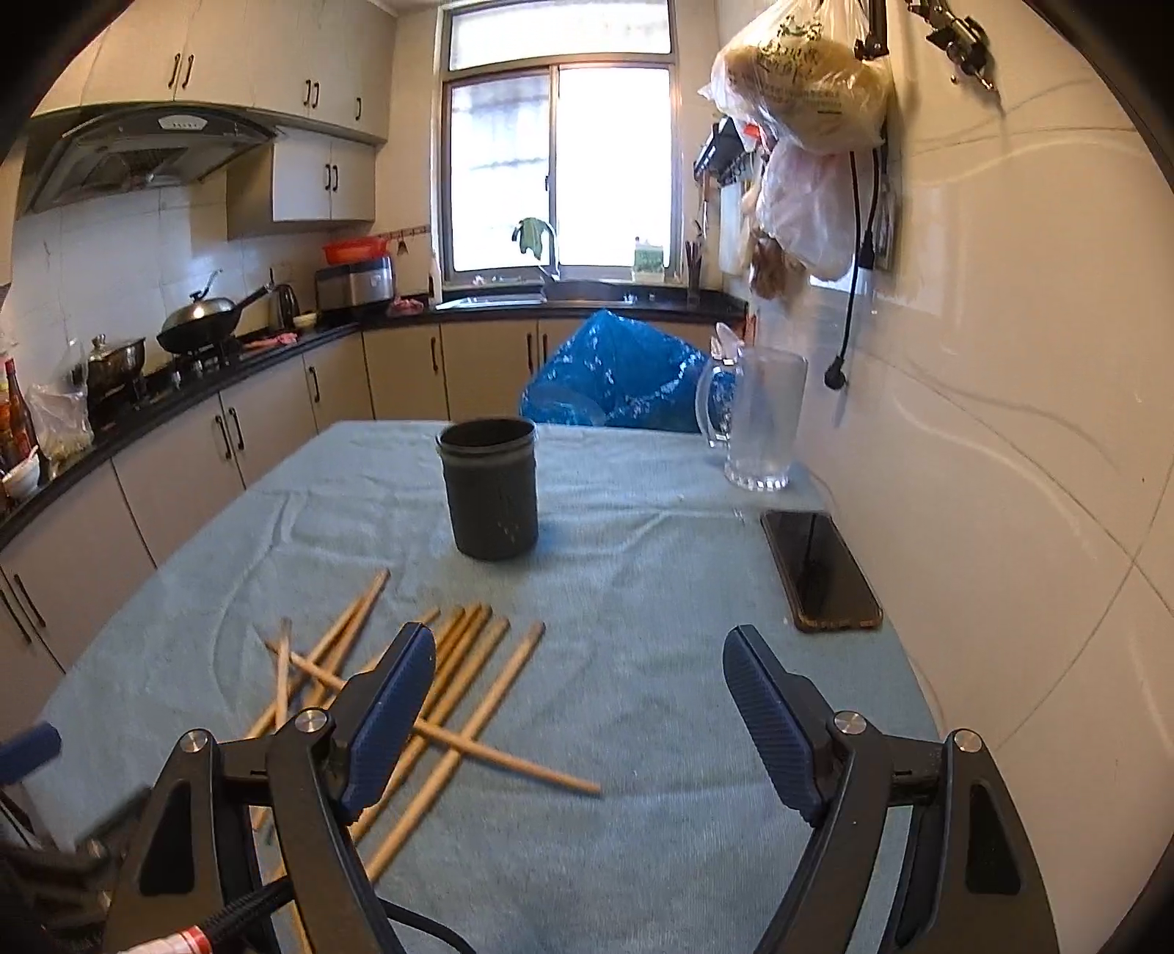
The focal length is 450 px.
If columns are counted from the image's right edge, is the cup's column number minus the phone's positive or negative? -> Positive.
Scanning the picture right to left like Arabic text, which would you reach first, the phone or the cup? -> The phone.
